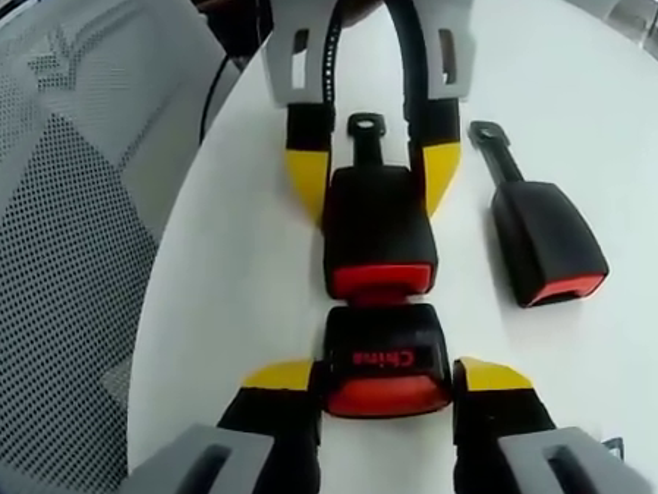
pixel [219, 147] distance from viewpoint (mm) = 236
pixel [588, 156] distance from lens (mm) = 196
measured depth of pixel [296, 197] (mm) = 199
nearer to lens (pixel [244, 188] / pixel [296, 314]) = pixel [296, 314]
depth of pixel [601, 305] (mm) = 136
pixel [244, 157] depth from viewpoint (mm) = 226
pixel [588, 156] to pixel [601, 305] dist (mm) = 148
